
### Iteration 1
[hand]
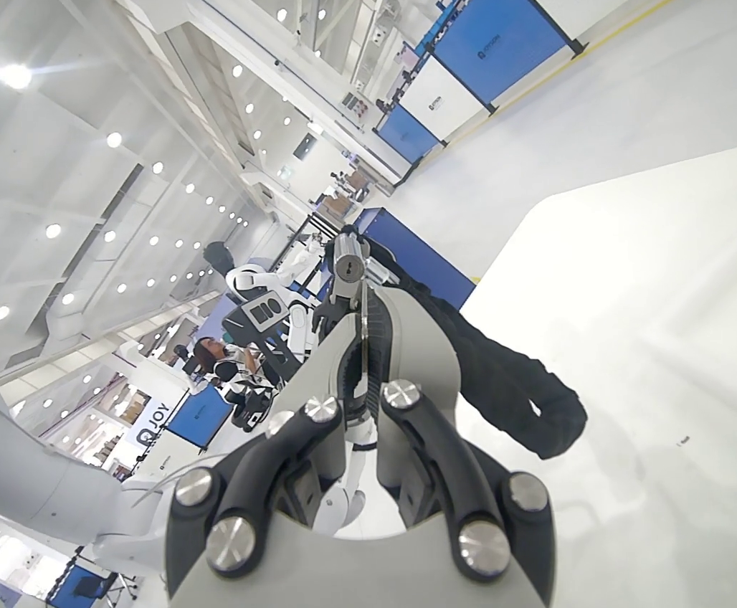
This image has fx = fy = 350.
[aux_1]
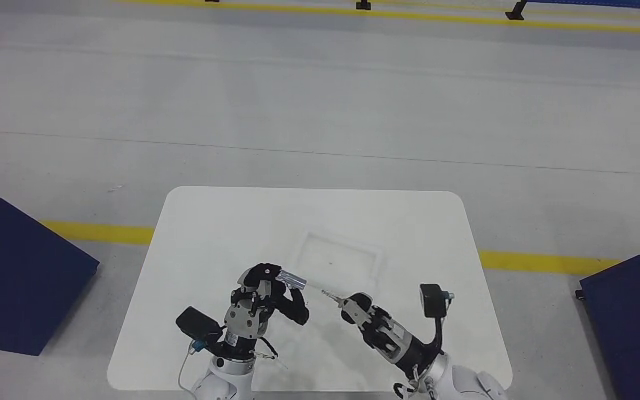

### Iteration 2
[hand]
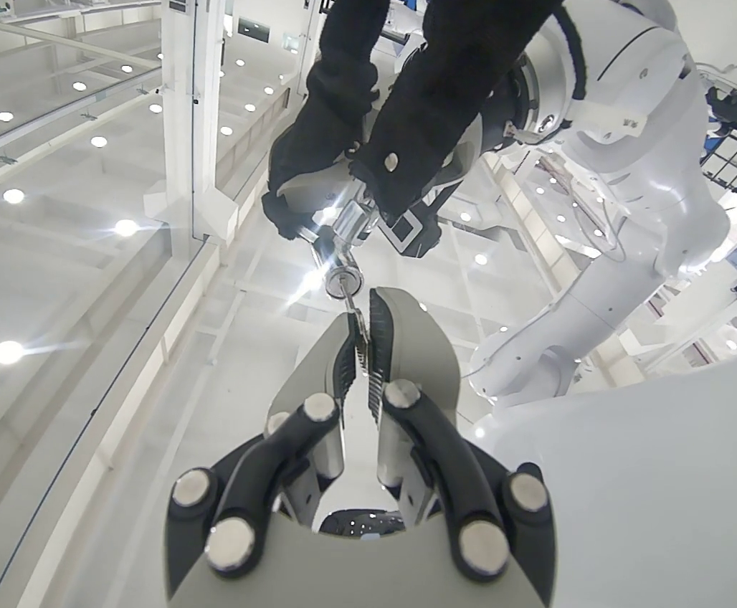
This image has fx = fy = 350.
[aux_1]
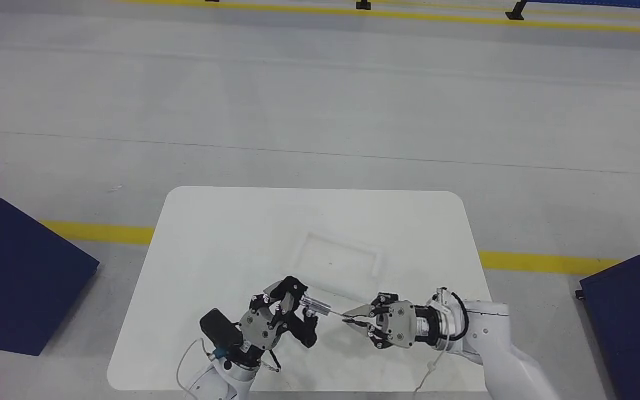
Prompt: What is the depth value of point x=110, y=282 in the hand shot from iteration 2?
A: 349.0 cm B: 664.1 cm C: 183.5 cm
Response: A: 349.0 cm

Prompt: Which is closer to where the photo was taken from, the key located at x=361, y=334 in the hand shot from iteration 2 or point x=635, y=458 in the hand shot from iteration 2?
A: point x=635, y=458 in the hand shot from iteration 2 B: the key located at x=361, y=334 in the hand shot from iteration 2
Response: B: the key located at x=361, y=334 in the hand shot from iteration 2

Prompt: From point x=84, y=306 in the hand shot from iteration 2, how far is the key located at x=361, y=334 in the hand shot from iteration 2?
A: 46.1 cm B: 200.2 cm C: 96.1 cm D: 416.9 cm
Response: D: 416.9 cm

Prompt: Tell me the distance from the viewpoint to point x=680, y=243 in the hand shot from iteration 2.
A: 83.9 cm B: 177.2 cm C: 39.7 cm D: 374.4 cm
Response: C: 39.7 cm

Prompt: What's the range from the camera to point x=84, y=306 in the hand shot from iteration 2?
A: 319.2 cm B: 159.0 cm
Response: A: 319.2 cm

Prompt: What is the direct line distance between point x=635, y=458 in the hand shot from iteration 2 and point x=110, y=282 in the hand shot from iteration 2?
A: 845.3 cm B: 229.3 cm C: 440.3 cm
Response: C: 440.3 cm

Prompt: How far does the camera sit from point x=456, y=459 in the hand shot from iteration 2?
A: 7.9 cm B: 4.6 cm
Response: A: 7.9 cm

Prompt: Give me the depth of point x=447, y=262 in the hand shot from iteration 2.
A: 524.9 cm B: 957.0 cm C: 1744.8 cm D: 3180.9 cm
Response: A: 524.9 cm

